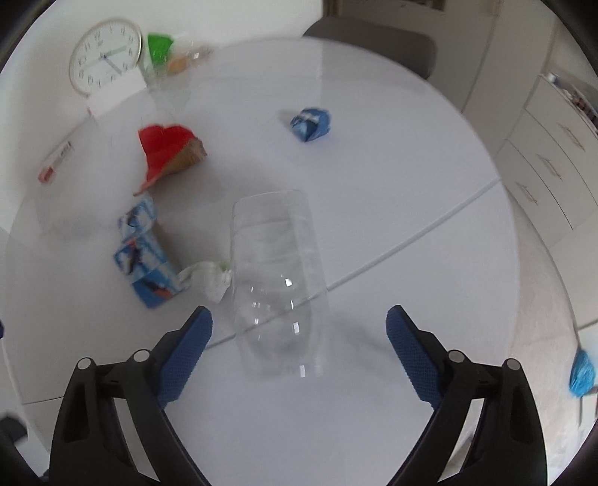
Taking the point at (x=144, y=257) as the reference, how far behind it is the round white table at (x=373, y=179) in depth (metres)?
0.07 metres.
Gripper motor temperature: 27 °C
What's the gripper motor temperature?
27 °C
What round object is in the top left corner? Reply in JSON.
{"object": "clock"}
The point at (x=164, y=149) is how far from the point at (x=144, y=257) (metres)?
0.17 metres.
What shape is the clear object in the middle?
It is long and narrow with rounded corners at the top.
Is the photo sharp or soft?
The photo looks somewhat soft and blurry.
